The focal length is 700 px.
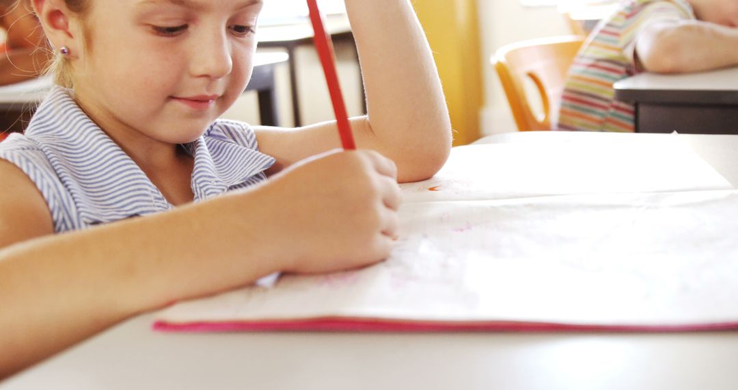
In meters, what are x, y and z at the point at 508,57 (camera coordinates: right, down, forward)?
(0.36, -0.35, 1.80)

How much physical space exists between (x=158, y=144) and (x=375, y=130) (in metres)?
0.27

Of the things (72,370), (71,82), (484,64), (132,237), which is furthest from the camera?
(484,64)

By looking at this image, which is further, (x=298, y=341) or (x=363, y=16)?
(x=363, y=16)

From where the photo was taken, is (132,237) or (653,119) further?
(653,119)

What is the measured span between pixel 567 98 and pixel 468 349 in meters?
1.59

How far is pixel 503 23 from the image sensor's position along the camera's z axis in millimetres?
3848

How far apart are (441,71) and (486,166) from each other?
3011 mm

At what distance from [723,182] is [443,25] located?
312cm

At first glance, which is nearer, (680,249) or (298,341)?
(298,341)

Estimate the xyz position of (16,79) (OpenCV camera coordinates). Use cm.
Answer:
(-96, -32, 192)

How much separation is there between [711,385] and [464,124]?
3.58m

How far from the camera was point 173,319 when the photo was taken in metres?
0.41

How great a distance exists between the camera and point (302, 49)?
13.8 ft

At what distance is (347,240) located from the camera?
1.57 ft

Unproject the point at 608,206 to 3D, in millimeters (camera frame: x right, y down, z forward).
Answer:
(196, 10, 576)

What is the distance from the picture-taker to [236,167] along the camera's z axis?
2.78 feet

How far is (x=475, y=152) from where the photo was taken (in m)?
0.89

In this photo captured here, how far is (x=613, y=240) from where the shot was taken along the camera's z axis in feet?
1.63

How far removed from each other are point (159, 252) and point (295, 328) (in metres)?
0.11

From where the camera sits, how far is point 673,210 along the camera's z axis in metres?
0.56

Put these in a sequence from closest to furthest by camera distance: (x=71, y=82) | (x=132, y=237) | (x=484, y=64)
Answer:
1. (x=132, y=237)
2. (x=71, y=82)
3. (x=484, y=64)

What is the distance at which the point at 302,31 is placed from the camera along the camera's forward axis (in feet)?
13.0
